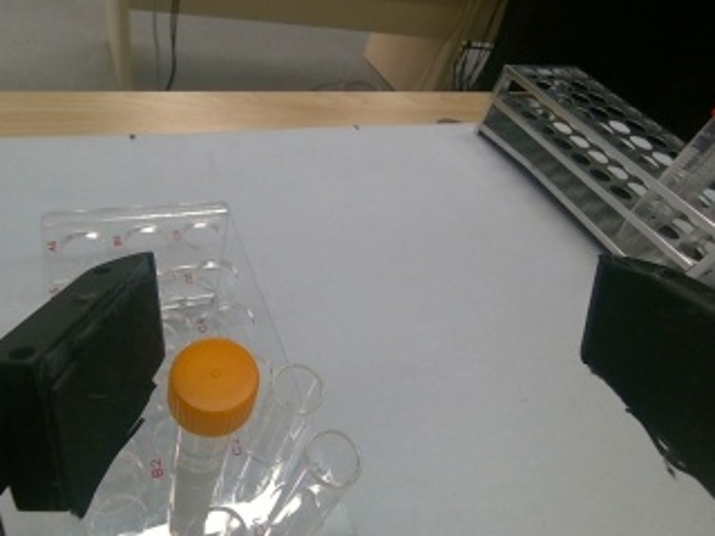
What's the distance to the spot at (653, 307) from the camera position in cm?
Approximately 8.6 centimeters.

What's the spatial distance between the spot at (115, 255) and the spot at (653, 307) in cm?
Approximately 18.2 centimeters.

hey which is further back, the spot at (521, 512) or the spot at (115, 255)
The spot at (521, 512).

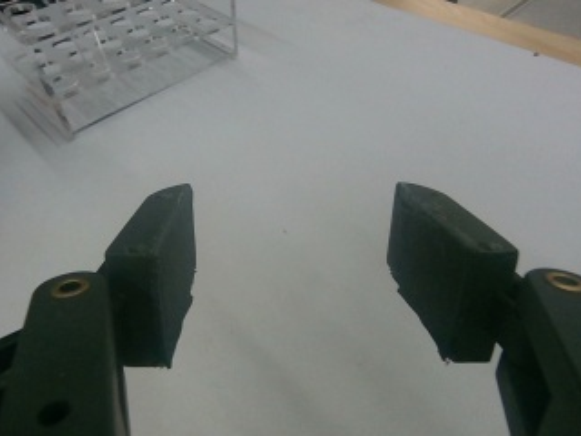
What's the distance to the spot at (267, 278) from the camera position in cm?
Approximately 19.6 centimeters.

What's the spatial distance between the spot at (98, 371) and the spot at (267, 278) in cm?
Approximately 14.5 centimeters.

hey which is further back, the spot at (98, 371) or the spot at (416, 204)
The spot at (416, 204).

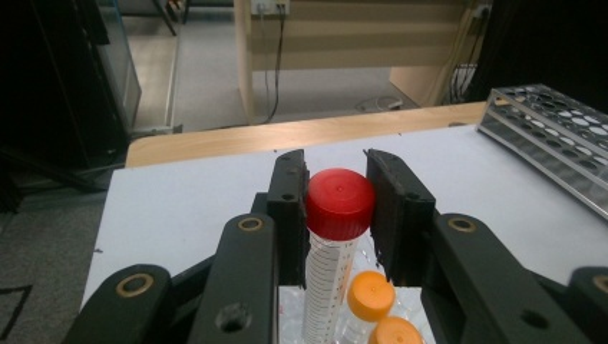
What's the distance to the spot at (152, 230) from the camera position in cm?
Approximately 31.2 centimeters.

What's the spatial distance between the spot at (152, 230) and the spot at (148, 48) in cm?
Approximately 284.7 centimeters.

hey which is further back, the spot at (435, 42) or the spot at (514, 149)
The spot at (435, 42).

